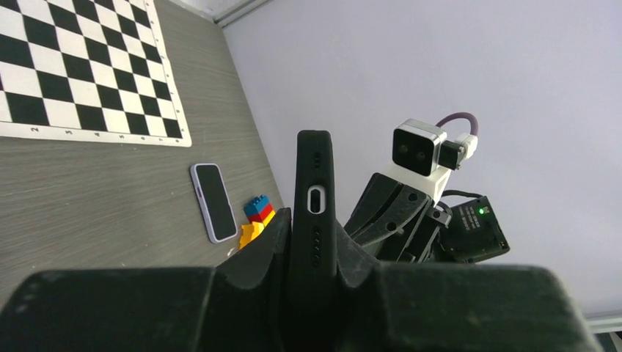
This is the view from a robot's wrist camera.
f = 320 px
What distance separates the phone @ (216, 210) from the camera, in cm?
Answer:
59.9
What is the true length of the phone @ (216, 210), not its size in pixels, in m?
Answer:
0.151
